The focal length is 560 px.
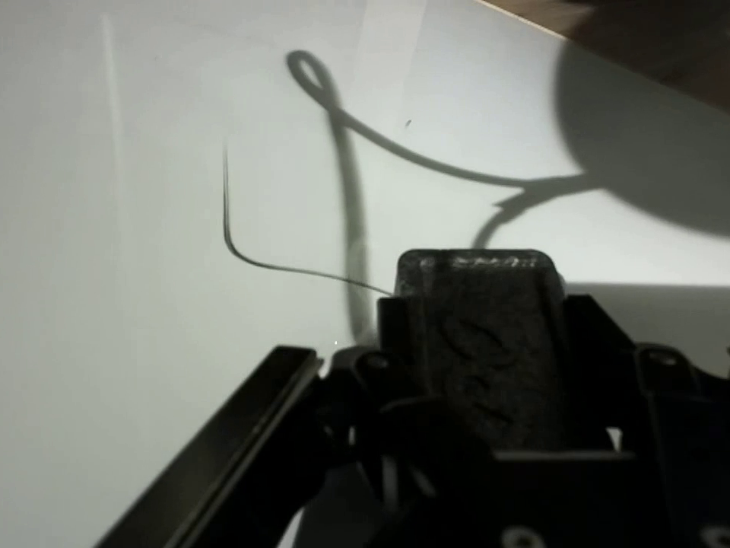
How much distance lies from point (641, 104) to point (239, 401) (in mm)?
464

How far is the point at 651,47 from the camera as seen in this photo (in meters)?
0.585

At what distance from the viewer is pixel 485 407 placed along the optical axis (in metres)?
0.137

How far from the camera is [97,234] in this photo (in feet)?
0.732

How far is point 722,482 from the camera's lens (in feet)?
0.262

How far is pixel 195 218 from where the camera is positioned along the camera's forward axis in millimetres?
237

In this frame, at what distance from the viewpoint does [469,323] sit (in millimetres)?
152

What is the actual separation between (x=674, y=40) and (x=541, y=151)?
40.6cm

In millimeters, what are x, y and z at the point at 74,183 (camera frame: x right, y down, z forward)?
(-123, -38, 242)

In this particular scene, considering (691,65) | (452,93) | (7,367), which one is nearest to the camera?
(7,367)

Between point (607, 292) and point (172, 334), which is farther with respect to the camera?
point (607, 292)

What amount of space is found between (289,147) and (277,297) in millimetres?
107

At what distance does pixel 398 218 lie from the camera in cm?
26.7

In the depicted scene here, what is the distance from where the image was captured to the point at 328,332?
208mm

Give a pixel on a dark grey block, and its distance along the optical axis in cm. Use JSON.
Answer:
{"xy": [487, 343], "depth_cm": 14.8}

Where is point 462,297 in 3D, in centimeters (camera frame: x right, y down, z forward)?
(2.8, 0.7, 15.8)

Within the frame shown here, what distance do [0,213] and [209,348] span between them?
0.349ft
